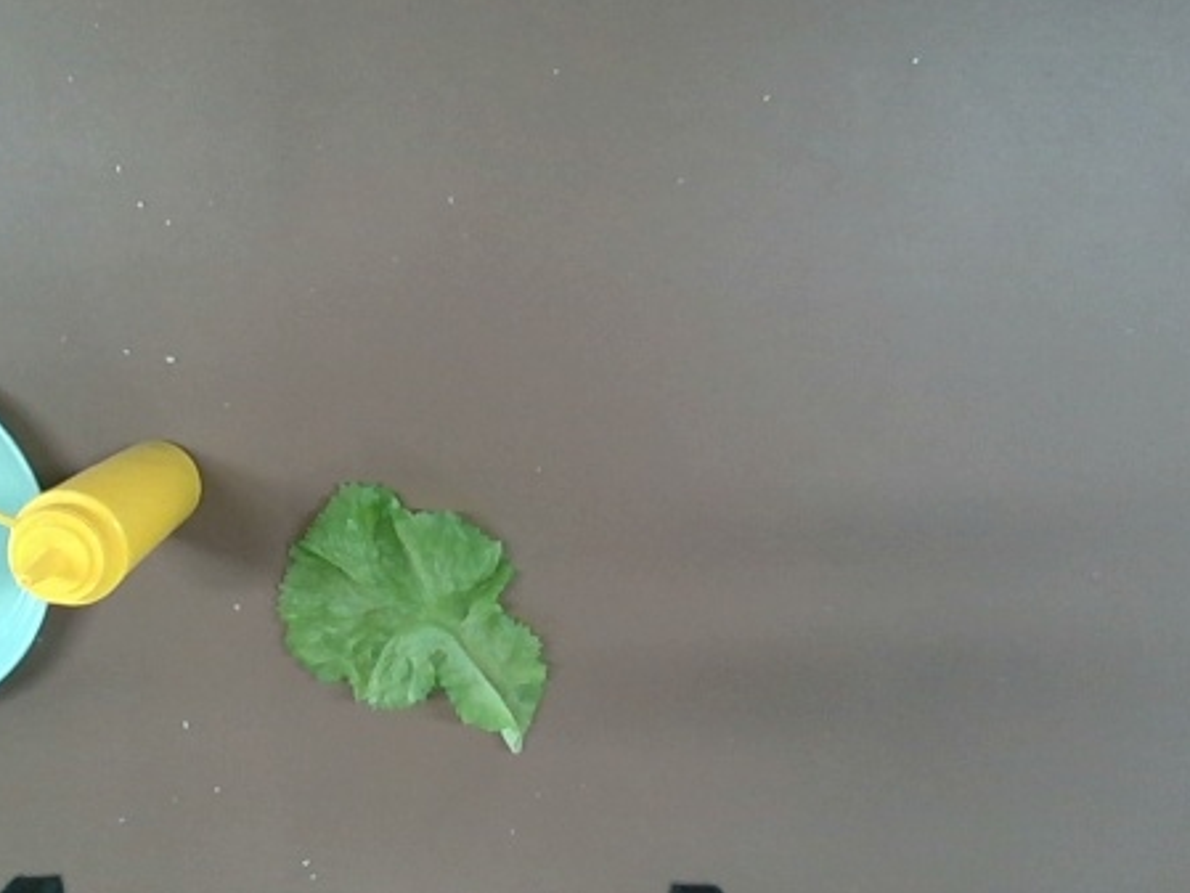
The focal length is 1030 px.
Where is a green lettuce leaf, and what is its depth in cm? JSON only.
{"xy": [393, 610], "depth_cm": 54.8}
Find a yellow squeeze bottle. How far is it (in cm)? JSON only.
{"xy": [80, 536], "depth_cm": 39.5}
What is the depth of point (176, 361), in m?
0.53
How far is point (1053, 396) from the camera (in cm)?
52.6
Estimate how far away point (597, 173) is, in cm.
50.4
